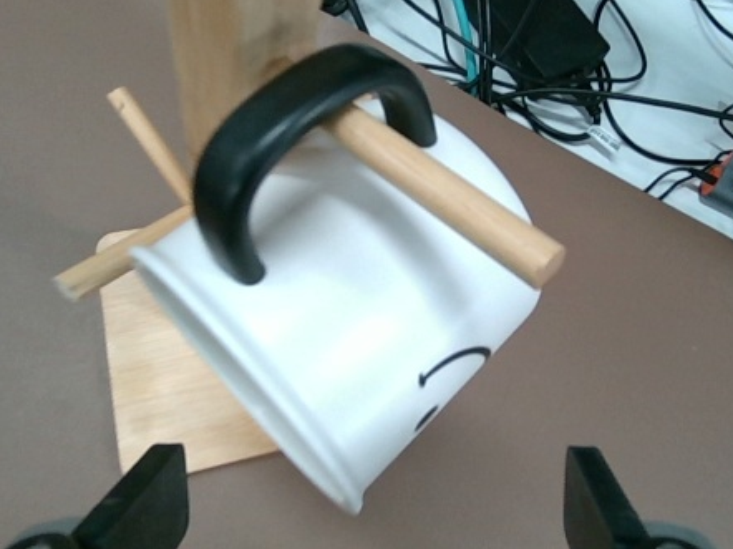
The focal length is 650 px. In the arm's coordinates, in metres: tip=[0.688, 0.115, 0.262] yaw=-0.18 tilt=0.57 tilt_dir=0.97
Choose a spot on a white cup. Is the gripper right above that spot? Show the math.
White cup: at (375, 314)
Where the gripper would land: (375, 482)
Offset right in the picture ≈ -0.006 m
Offset up in the picture ≈ 0.037 m
Picture right, in the arm's axes = (cos(yaw), sin(yaw)) = (cos(-0.18), sin(-0.18)) = (0.984, -0.179)
Picture up, in the arm's axes = (-sin(yaw), cos(yaw)) = (0.179, 0.984)
Move = offset right × picture right + offset up × picture up = -0.006 × (0.984, -0.179) + 0.037 × (0.179, 0.984) = (0.001, 0.037) m
Goal = tip + move = (0.688, 0.115) + (0.001, 0.037) = (0.689, 0.152) m
Length of the move = √(0.001² + 0.037²) = 0.037 m
Lined up (within 0.02 m)? 0.037 ≥ 0.02, so no
